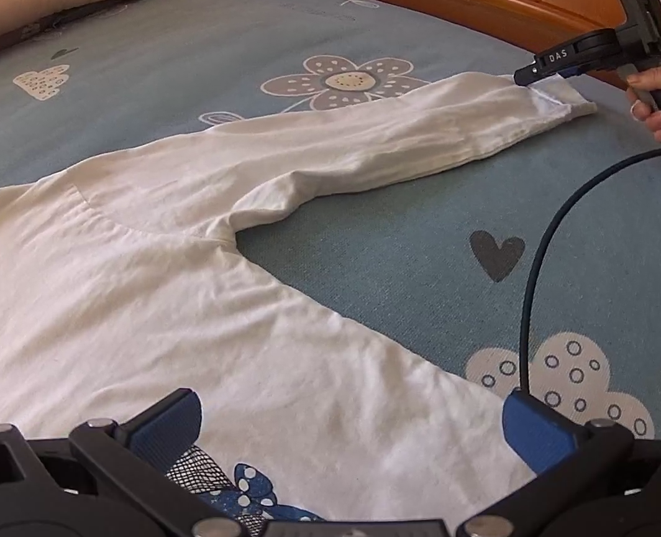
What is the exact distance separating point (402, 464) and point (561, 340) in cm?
11.3

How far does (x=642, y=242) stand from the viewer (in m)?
0.281

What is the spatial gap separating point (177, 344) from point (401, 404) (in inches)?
4.22

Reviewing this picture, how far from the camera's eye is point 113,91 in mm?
410

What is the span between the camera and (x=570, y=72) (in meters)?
0.349

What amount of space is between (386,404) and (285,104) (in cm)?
29.6

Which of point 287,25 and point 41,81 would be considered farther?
point 287,25

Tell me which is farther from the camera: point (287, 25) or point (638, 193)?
point (287, 25)

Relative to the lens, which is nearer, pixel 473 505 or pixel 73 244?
pixel 473 505

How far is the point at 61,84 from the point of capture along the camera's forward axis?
433 millimetres

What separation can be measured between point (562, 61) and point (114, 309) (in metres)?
0.384

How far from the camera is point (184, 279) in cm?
23.4

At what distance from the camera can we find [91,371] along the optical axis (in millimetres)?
195

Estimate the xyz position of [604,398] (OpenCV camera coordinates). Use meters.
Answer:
(0.140, 0.066, 0.200)

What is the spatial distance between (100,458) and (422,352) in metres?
0.165

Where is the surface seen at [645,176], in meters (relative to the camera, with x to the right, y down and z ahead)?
(0.283, -0.087, 0.343)

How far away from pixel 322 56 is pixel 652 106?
1.136 ft

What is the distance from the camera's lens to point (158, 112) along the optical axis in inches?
14.95

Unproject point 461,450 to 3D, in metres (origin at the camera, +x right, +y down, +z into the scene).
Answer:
(0.055, 0.077, 0.181)

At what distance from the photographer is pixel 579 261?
264 millimetres

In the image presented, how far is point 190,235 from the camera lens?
0.248m

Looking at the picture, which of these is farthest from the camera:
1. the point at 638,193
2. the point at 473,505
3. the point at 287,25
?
the point at 287,25

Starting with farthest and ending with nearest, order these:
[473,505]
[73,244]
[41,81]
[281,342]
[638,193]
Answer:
[41,81], [638,193], [73,244], [281,342], [473,505]
